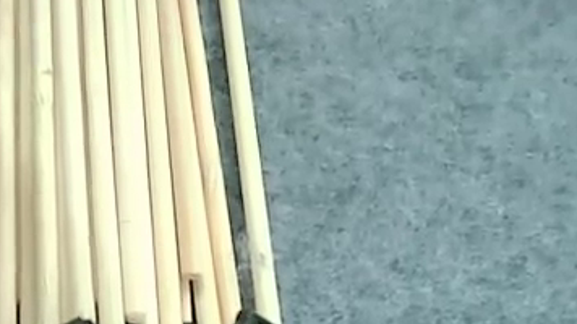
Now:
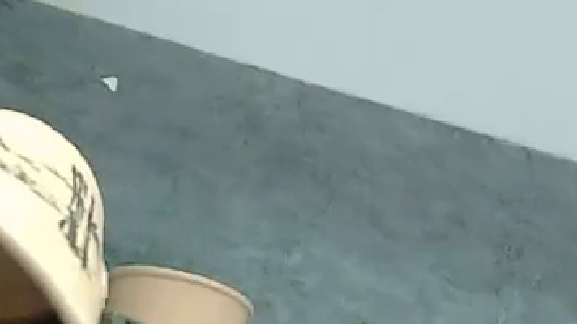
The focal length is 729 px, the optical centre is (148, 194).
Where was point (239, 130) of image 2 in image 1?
out of view
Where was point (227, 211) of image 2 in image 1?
out of view
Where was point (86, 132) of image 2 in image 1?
out of view
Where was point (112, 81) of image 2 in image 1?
out of view
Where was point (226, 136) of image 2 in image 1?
out of view
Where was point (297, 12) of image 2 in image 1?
out of view
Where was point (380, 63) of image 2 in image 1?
out of view
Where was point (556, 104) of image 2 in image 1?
out of view
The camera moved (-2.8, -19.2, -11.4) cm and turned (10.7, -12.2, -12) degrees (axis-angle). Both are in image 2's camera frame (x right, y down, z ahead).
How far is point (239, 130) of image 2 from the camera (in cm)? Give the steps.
In image 1: out of view, so can't triangulate
Estimated depth: about 47.3 cm
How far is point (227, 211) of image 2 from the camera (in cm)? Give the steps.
In image 1: out of view, so can't triangulate
Estimated depth: about 43.9 cm
